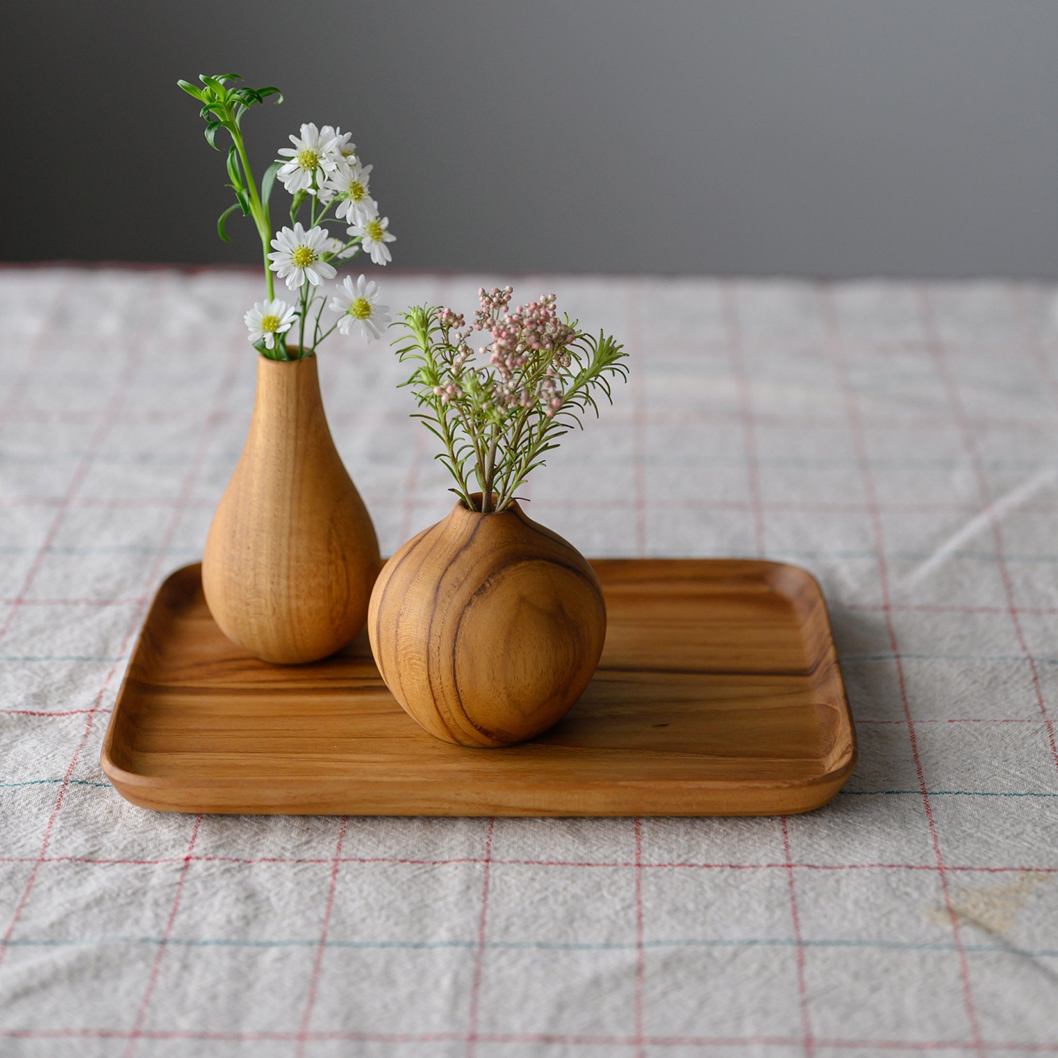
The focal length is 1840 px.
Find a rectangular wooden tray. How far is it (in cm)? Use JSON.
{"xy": [621, 749], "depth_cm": 61.1}
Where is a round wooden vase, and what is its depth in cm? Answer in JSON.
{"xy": [289, 529], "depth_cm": 63.3}
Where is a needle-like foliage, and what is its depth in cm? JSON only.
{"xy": [502, 388], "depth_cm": 56.2}
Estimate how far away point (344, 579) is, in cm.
64.1
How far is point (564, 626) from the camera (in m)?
0.587
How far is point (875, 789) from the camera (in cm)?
61.6
